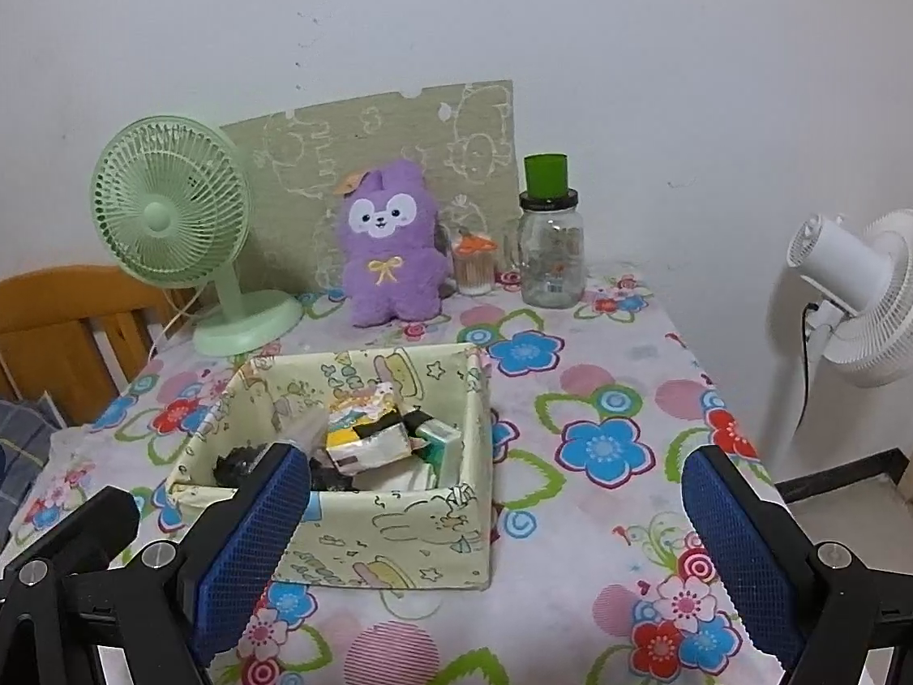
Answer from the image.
* **distance from camera to the purple plush toy located at (397, 271):** 60.4 cm.
* **the purple plush toy located at (397, 271) est. width:** 12.1 cm.
* **the white fan located at (888, 282) or the pale yellow cartoon-print fabric box located at (428, 538) farther away:** The white fan.
* **Euclidean distance the white fan located at (888, 282) to the pale yellow cartoon-print fabric box located at (428, 538):** 69.0 cm.
